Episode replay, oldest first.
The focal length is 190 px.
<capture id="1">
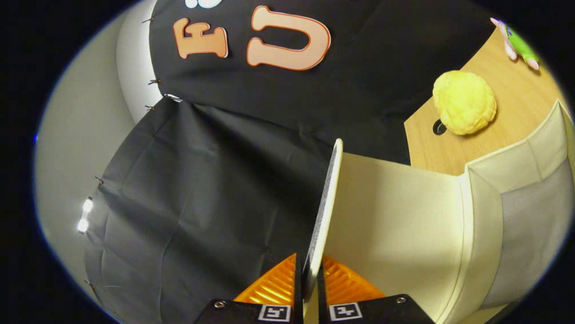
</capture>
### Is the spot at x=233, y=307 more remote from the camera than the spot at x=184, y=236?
Nope.

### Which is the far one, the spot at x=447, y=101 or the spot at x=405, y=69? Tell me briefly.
Farther: the spot at x=405, y=69

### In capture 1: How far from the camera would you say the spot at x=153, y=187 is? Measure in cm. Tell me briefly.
Somewhere near 75.7 centimeters.

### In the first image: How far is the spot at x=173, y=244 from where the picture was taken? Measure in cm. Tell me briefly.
Somewhere near 60.7 centimeters.

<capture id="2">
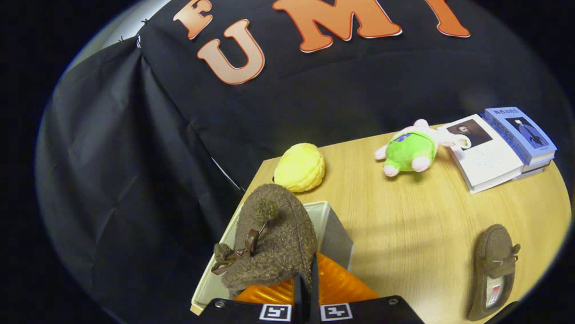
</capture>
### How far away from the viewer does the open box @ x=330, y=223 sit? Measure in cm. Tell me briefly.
Close to 24.6 centimeters.

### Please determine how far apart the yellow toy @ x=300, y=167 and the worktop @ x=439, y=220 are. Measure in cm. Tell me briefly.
approx 38.5 centimeters

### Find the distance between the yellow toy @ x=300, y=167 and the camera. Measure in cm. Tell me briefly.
51.7 centimeters.

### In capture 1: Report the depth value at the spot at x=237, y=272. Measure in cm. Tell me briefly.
Somewhere near 57.1 centimeters.

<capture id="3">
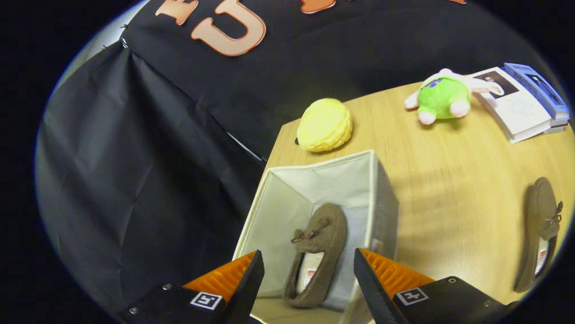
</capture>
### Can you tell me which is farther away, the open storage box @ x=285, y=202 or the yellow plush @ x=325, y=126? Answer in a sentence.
It's the yellow plush.

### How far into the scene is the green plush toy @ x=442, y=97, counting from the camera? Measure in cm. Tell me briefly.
About 25.1 centimeters.

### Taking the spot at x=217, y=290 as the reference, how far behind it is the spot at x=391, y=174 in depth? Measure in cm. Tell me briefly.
Roughly 27.3 centimeters farther from the camera.

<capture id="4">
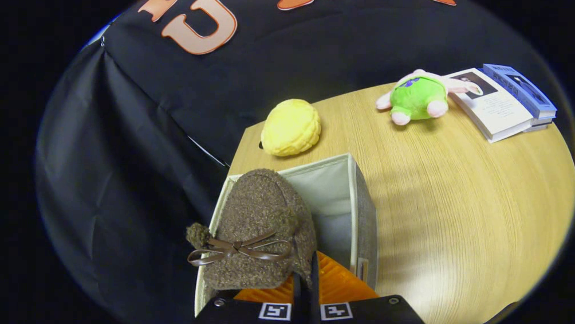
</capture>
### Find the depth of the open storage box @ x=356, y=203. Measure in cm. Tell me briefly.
14.9 centimeters or so.

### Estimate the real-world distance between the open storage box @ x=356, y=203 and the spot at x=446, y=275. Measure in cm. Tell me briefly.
About 22.9 centimeters, straight-line.

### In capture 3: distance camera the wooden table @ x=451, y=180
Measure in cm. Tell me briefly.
Close to 24.6 centimeters.

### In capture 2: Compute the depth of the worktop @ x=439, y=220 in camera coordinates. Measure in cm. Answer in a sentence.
It's about 27.2 centimeters away.

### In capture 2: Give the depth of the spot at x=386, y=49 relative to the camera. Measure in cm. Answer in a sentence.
The camera is 42.8 centimeters from the spot at x=386, y=49.

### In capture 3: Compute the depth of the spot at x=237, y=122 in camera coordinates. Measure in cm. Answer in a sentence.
I'd estimate 87.2 centimeters.

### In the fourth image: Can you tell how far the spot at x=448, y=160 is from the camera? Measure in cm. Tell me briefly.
Depth: 26.4 centimeters.

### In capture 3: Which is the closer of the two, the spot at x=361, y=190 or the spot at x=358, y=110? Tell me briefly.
Closer: the spot at x=361, y=190

